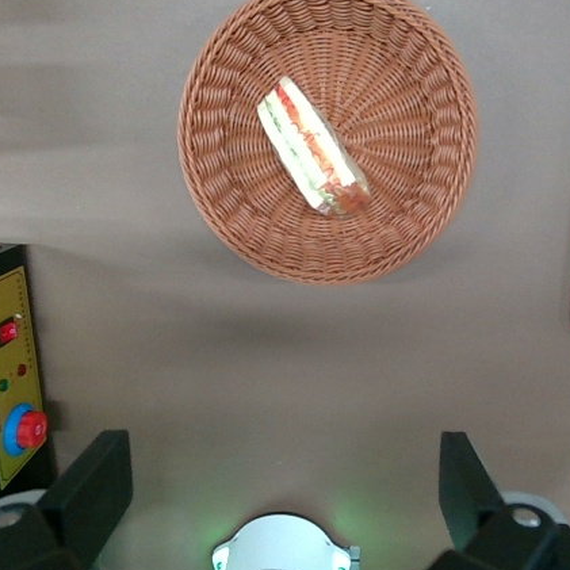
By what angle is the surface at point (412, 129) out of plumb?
About 87 deg
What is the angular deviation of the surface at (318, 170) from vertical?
About 56 deg
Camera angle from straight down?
About 19 deg
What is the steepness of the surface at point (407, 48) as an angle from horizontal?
About 60 deg
